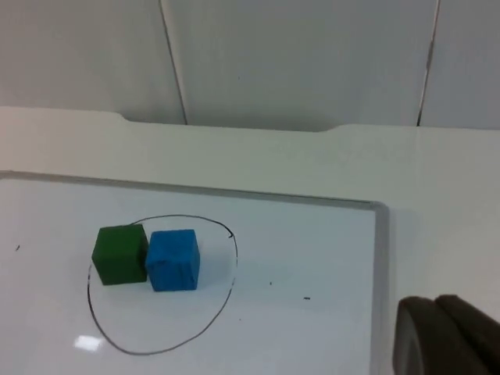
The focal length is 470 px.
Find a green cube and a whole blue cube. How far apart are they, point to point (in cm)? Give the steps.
Green cube: at (120, 249), depth ≈ 52.0 cm
Whole blue cube: at (173, 258), depth ≈ 50.3 cm
Difference across the image ≈ 6.0 cm
Depth difference = 52.0 - 50.3 = 1.7 cm
Distance = sqrt(difference across the image^2 + depth difference^2) = sqrt(6.0^2 + 1.7^2) = 6.2 cm
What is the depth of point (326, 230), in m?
0.590
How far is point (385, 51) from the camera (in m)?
0.696
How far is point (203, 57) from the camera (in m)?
0.767
